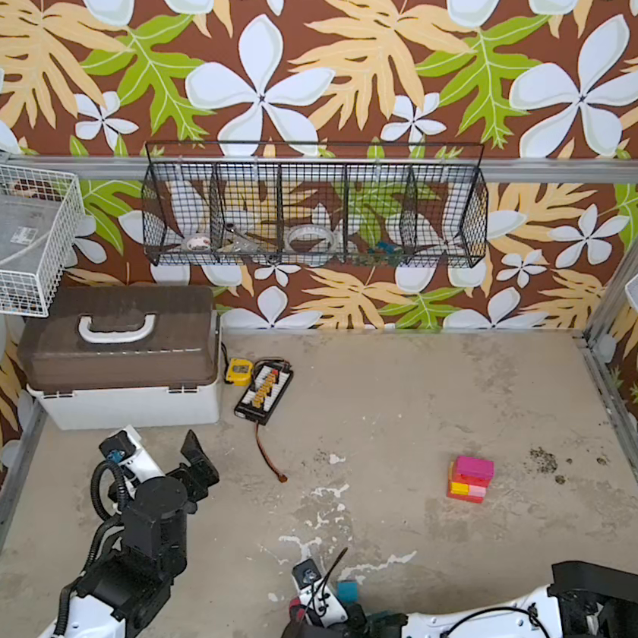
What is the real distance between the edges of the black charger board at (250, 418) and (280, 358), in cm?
14.9
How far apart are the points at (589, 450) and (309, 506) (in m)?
0.541
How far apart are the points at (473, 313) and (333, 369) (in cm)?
34.6
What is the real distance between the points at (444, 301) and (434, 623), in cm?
80.0
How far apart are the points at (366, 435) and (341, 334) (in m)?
0.295
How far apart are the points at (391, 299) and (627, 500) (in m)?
0.588
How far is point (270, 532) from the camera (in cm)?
93.7
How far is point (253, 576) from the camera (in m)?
0.908
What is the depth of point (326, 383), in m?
1.144
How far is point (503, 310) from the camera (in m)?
1.225
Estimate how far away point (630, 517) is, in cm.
96.1
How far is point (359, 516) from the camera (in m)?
0.957
